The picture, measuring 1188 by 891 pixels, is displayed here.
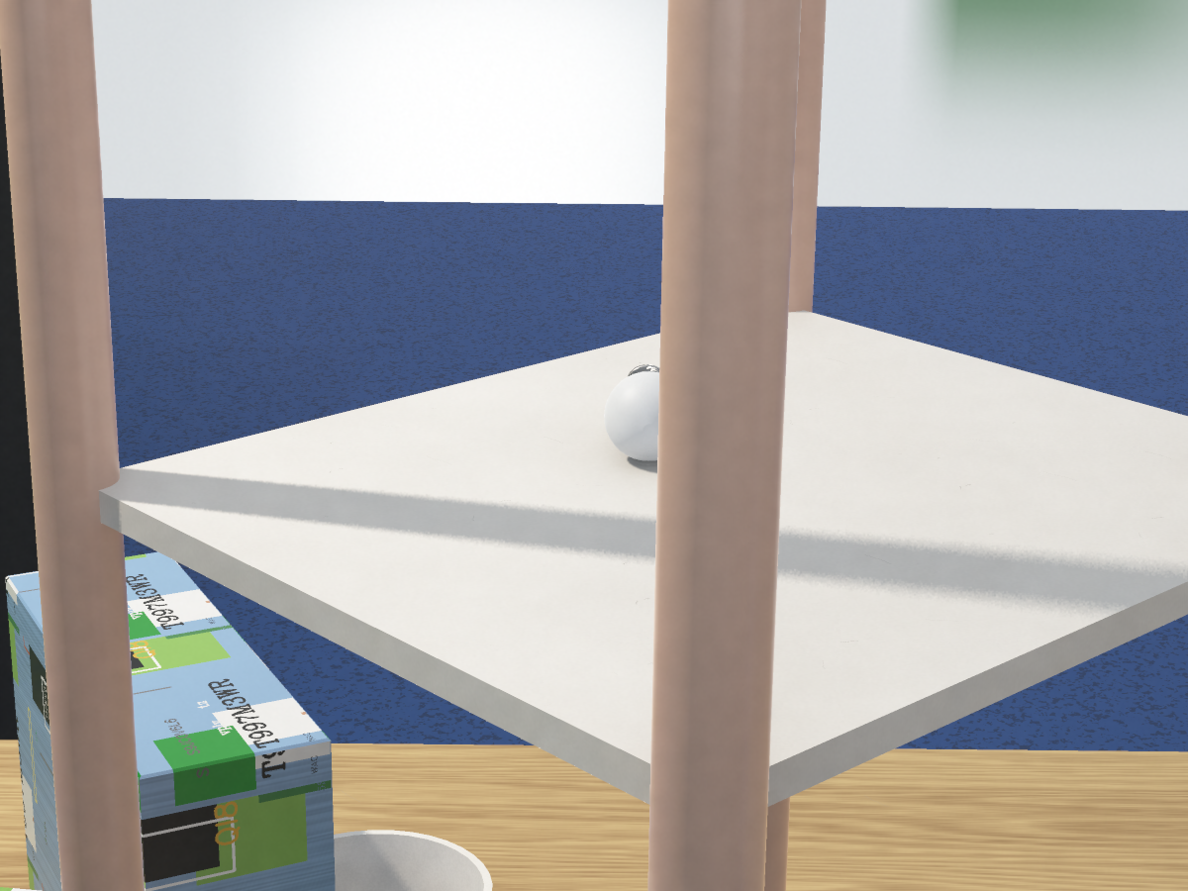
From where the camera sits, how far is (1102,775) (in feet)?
3.658

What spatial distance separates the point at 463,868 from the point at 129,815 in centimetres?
27.9

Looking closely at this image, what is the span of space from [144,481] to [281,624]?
90.96 inches

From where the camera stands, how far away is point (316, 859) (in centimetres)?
67.6

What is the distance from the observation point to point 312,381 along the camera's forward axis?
379.0 cm

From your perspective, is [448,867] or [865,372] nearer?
[865,372]

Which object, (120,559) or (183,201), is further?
(183,201)

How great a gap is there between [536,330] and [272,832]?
3452mm

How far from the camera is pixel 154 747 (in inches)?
25.94

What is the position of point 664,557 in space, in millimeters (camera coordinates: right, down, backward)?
(12, 19, -375)

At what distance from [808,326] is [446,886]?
28.2cm

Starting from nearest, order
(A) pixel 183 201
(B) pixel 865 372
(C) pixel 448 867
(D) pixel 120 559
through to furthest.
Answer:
1. (D) pixel 120 559
2. (B) pixel 865 372
3. (C) pixel 448 867
4. (A) pixel 183 201

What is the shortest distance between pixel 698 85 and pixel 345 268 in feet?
13.793

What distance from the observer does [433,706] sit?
2606 millimetres

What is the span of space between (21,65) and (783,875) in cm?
39.8

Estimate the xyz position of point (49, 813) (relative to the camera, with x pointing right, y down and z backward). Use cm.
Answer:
(-18.6, 12.5, -76.8)

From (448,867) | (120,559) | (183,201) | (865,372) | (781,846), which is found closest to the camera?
(120,559)

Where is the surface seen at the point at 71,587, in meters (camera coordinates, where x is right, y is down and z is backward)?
(-0.126, 0.034, -0.542)

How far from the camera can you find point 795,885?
3.314ft

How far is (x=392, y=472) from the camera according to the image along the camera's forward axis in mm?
551

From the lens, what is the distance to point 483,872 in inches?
32.18

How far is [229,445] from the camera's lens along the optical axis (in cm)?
56.9

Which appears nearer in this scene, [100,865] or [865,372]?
[100,865]
